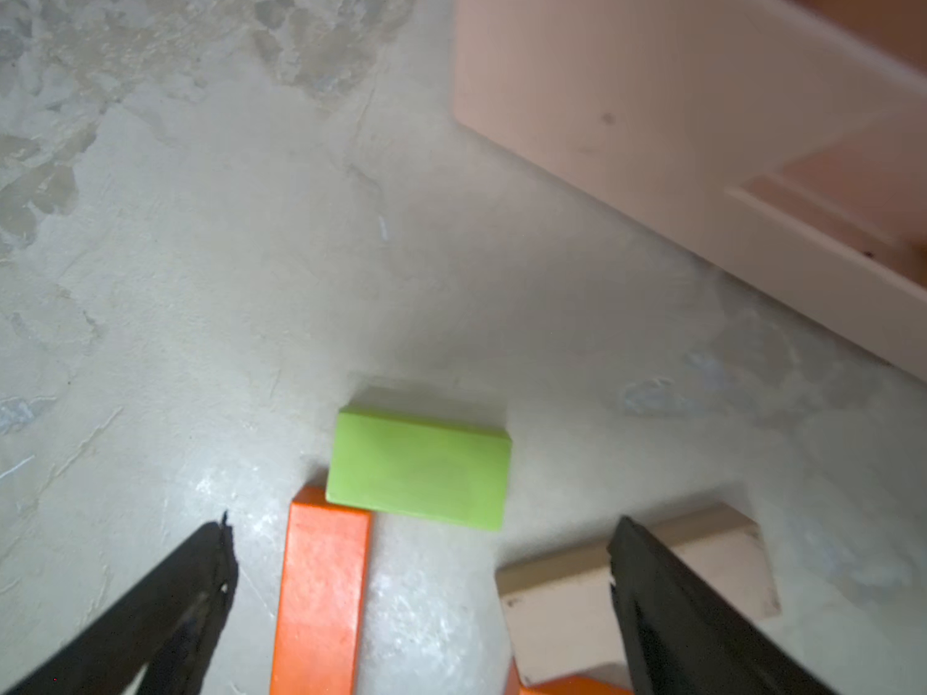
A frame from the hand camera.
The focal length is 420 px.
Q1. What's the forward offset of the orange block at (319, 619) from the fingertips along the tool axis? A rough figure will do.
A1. ~1 inch.

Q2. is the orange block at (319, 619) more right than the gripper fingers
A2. No.

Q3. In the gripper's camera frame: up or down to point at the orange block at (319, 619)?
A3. Down.

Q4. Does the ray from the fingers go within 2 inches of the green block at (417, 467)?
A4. Yes.

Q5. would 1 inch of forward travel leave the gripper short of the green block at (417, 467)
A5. Yes.

